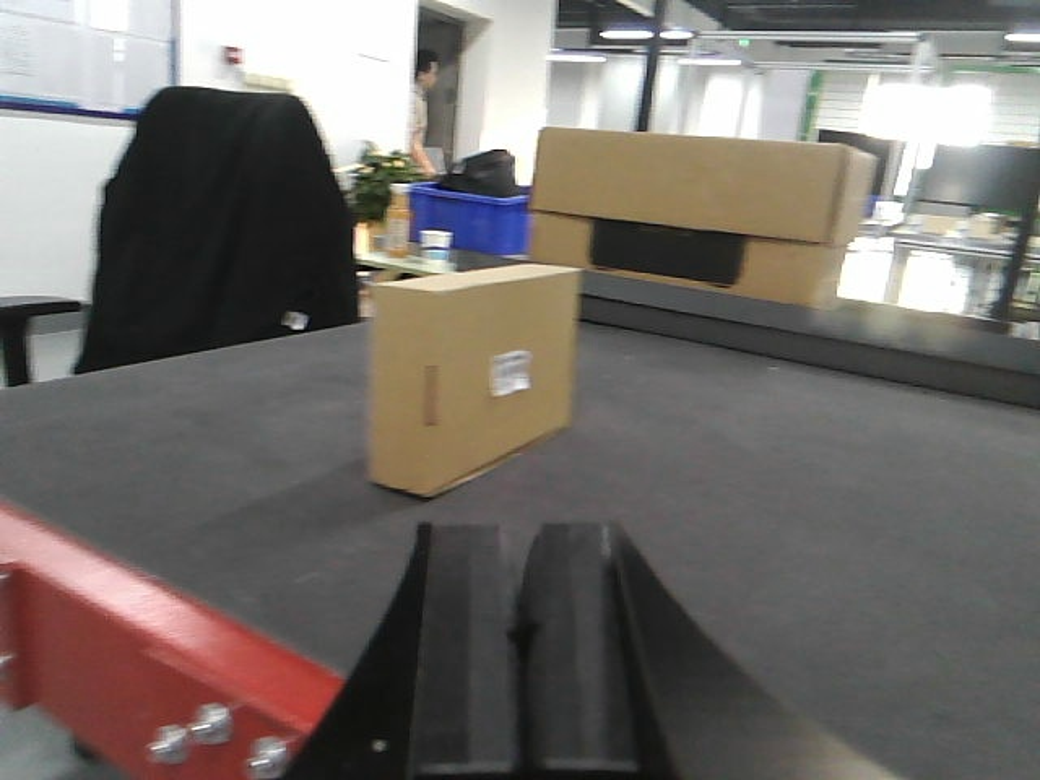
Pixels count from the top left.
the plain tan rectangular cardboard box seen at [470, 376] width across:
153 millimetres
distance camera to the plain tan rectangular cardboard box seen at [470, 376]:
564 millimetres
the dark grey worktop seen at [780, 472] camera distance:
677 millimetres
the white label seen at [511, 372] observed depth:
610 millimetres
